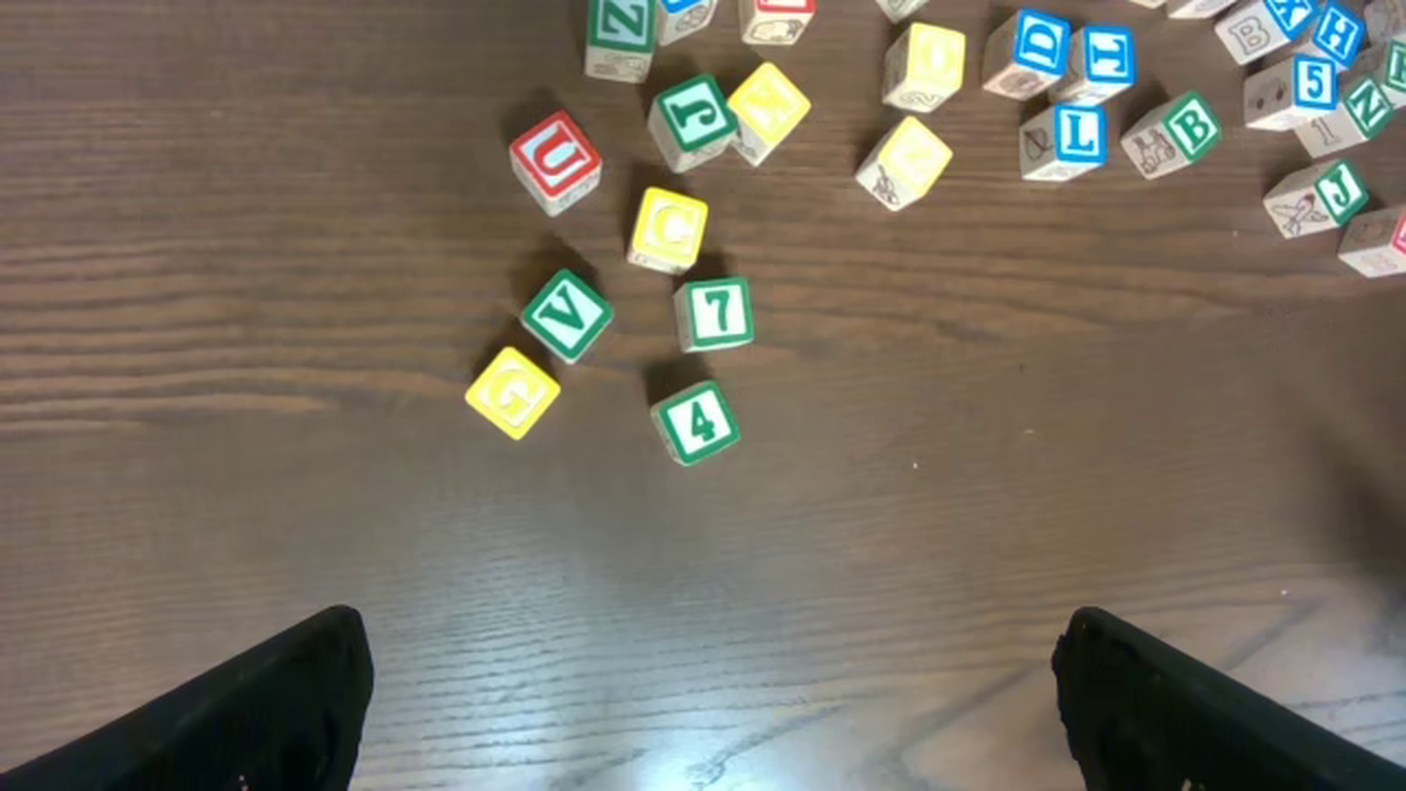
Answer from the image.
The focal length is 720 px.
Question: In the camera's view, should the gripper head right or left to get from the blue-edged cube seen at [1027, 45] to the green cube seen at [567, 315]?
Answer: left

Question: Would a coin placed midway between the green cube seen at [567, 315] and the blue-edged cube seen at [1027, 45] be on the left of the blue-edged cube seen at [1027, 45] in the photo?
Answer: yes

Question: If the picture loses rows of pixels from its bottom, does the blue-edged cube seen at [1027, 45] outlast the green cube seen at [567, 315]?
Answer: yes

